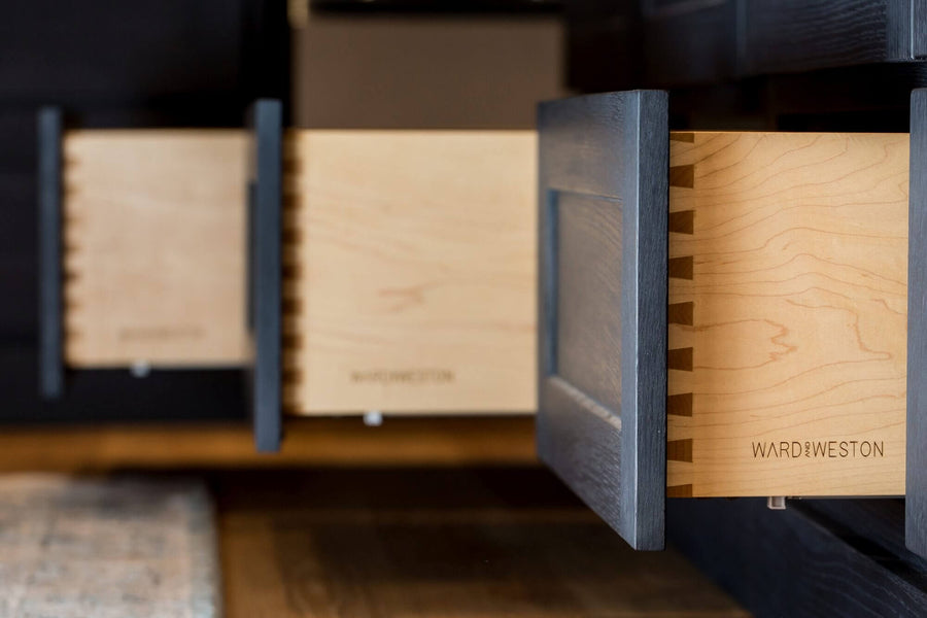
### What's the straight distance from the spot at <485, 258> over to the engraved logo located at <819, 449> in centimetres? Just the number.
38

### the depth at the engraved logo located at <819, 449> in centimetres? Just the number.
127

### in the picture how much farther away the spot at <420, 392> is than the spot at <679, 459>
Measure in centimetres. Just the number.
32

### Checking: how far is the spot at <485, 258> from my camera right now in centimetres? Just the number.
158

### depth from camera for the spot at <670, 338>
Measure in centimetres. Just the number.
126

